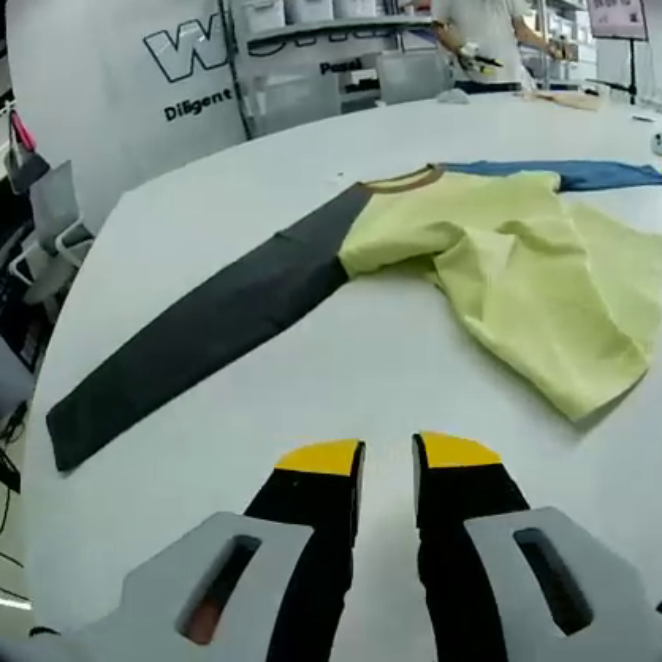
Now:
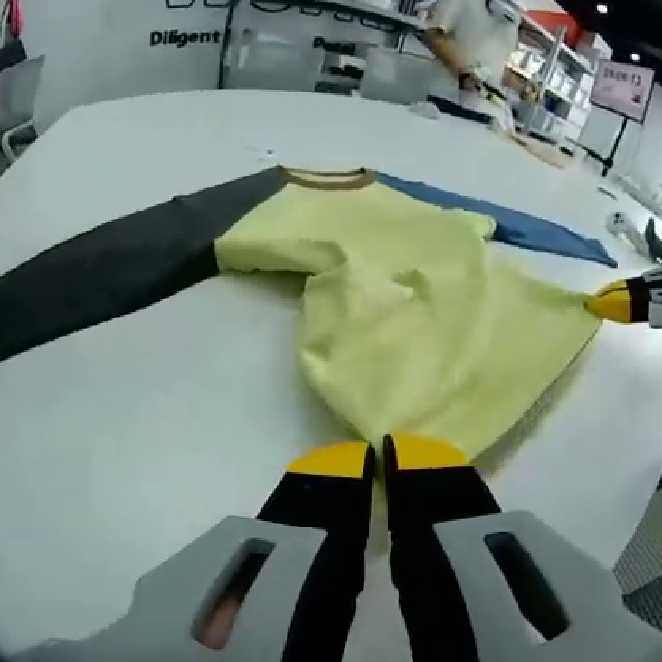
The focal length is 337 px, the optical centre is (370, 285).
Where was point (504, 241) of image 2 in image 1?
[571, 190]
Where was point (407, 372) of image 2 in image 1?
[542, 304]
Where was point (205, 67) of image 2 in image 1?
[228, 124]
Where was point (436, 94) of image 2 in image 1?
[459, 79]
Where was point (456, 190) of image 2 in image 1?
[515, 159]
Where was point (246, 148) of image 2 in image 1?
[317, 177]
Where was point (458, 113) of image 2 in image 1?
[483, 89]
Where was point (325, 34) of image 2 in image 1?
[328, 58]
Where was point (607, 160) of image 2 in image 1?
[630, 88]
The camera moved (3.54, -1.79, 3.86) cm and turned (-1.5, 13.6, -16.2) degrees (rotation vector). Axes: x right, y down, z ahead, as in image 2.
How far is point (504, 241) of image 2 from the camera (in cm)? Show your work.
Same point in image 1: (571, 190)
Lens distortion: too large to triangulate
Estimated depth ≈ 39.9 cm
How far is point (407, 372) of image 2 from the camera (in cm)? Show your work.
Same point in image 1: (542, 304)
Lens distortion: too large to triangulate
Estimated depth ≈ 18.1 cm
